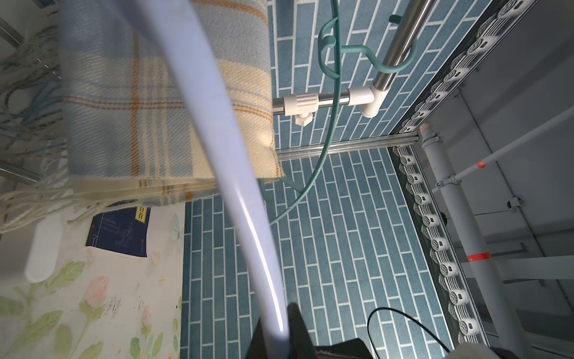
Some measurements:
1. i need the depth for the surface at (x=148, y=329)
48.2 cm.
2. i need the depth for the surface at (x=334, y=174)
79.8 cm.
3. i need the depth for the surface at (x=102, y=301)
36.6 cm.
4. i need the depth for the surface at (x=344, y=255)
70.0 cm.
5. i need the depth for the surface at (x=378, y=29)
44.3 cm.
